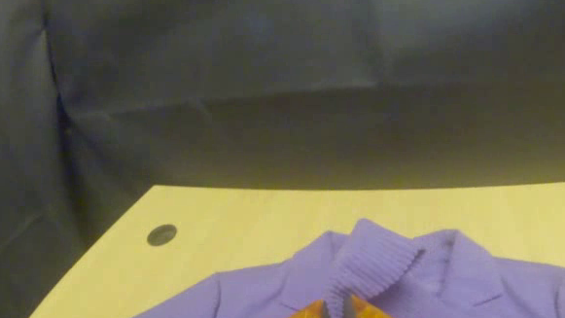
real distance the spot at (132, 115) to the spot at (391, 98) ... 46.8cm
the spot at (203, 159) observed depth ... 54.8cm
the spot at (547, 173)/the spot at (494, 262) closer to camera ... the spot at (494, 262)
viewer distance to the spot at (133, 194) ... 68.9cm
